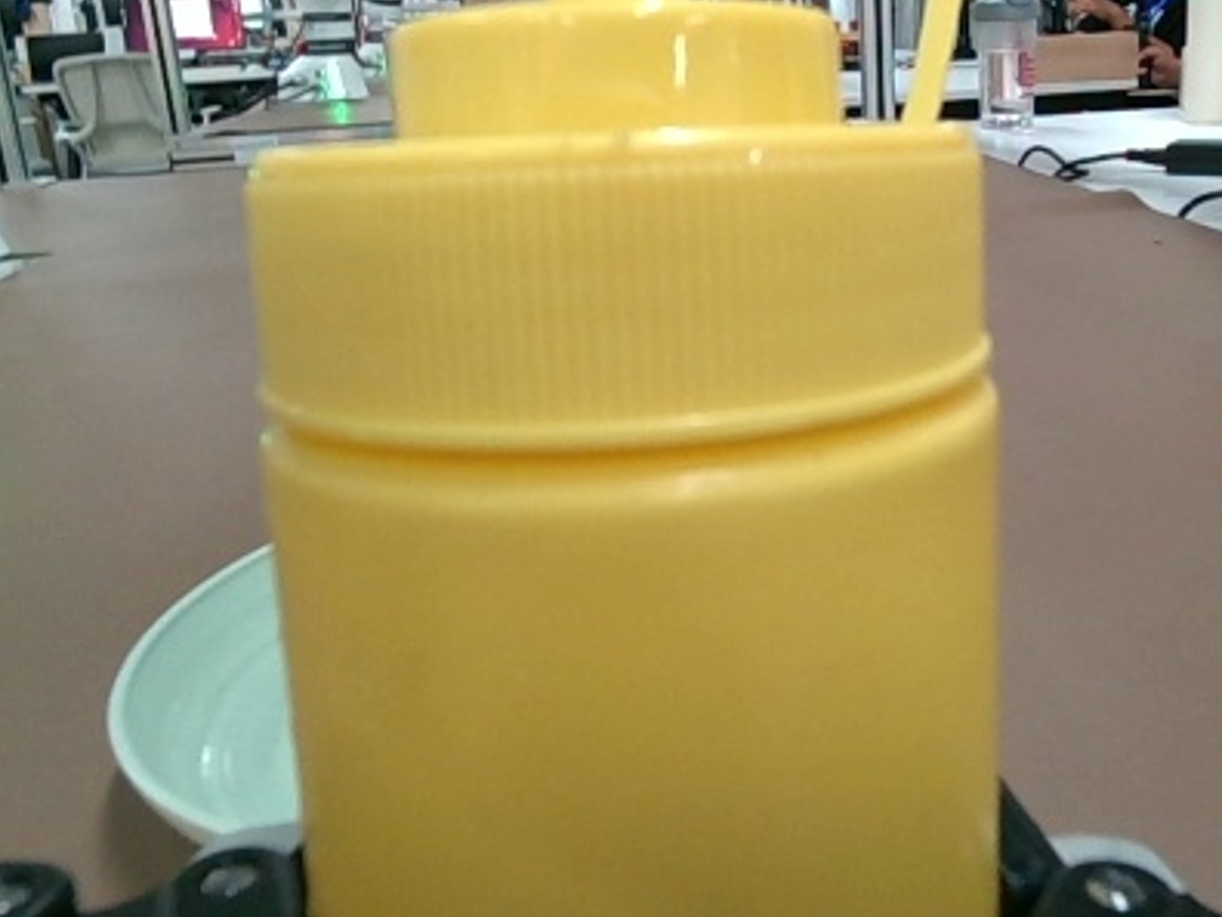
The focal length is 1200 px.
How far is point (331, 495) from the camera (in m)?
0.077
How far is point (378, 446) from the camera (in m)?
0.076
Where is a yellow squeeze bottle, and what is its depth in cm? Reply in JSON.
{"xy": [631, 452], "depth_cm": 7.4}
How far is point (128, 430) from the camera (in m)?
0.559
